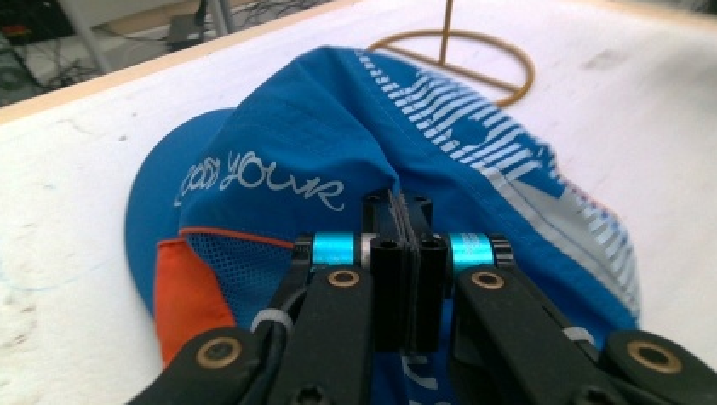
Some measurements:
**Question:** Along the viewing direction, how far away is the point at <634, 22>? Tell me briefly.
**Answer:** The camera is 40.8 centimeters from the point at <634, 22>.

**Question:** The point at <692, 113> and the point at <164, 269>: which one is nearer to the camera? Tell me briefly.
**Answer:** Looks like the point at <164, 269>.

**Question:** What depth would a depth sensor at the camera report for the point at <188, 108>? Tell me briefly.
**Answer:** Around 30.8 centimeters.

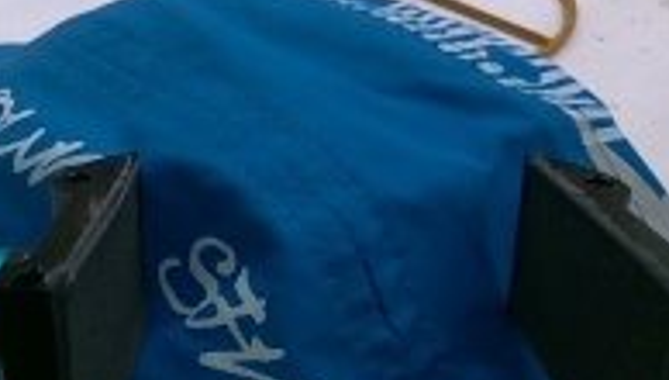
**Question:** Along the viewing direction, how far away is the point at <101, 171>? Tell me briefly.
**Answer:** The camera is 9.0 centimeters from the point at <101, 171>.

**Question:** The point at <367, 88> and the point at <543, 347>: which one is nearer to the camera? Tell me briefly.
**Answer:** Looks like the point at <543, 347>.

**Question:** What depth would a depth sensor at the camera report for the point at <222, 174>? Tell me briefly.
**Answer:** Around 9.5 centimeters.

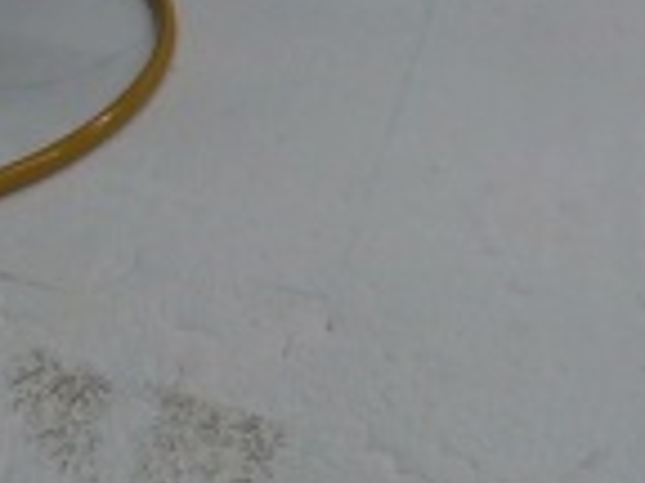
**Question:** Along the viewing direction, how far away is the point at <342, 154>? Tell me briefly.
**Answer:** The camera is 22.5 centimeters from the point at <342, 154>.

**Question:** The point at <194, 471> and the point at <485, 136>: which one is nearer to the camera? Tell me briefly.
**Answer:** Looks like the point at <194, 471>.

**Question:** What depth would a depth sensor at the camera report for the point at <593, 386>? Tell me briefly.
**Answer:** Around 17.5 centimeters.

